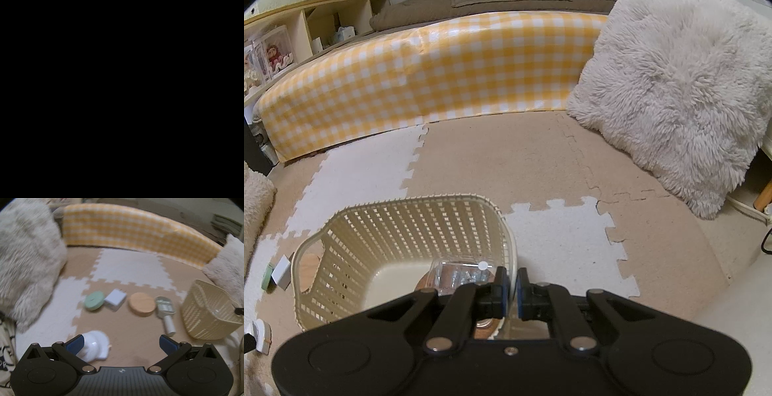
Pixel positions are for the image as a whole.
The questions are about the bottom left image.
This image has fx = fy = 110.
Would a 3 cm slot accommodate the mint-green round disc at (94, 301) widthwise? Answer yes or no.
no
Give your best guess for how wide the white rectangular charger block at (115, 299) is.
around 4.0 cm
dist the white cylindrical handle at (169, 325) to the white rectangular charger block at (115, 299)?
around 13.6 cm
